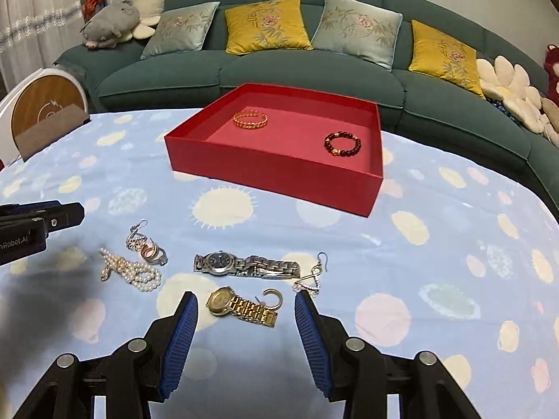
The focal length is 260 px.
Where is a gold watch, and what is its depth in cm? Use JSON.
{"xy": [224, 301], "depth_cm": 17.6}
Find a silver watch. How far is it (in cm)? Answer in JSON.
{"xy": [217, 264], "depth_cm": 20.6}
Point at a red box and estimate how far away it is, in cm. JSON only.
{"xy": [284, 157], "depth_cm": 23.1}
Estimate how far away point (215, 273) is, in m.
0.201
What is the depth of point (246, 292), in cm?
19.2
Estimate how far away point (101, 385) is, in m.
0.062
